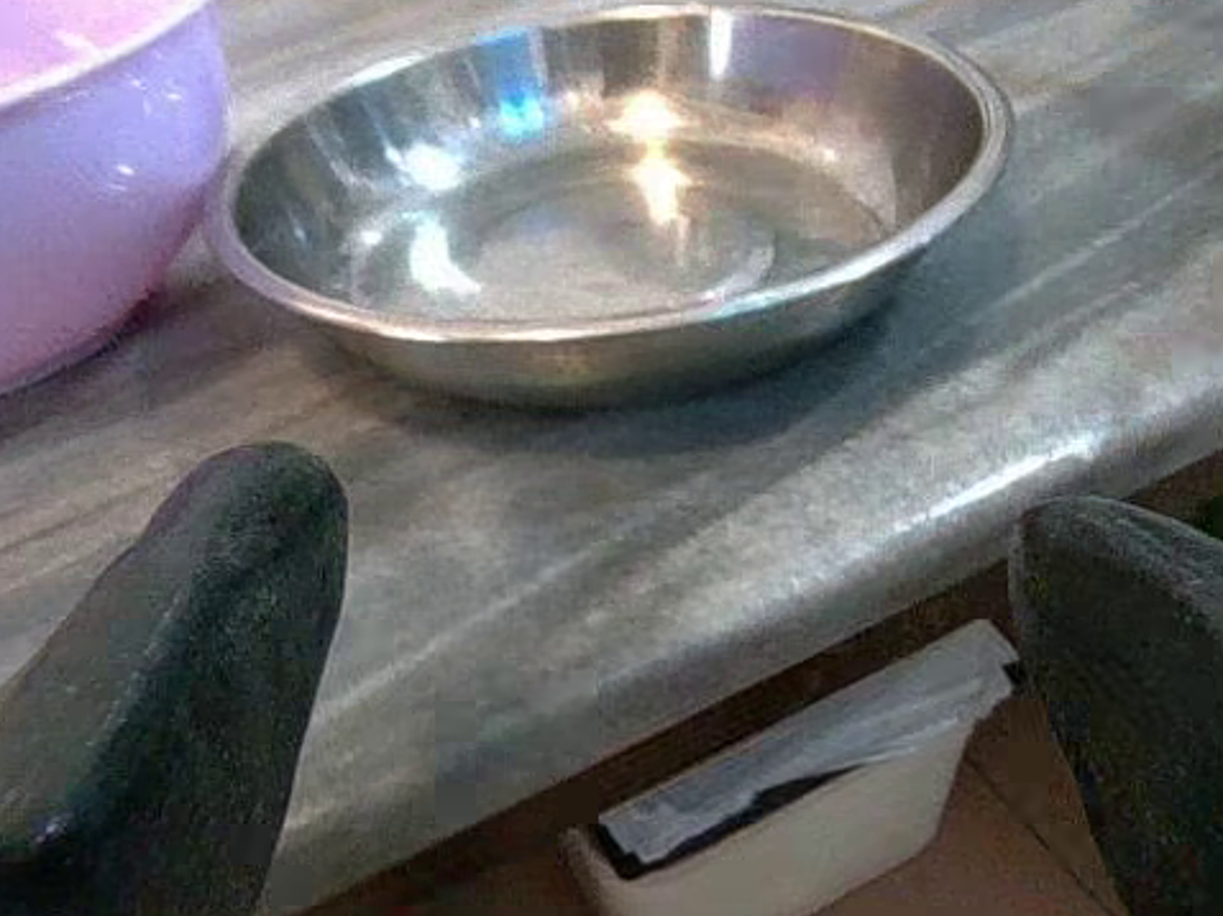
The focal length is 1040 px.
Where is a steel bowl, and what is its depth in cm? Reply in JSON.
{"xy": [612, 190], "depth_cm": 23.9}
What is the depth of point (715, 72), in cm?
25.2
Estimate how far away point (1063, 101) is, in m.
0.26
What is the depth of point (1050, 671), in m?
0.09
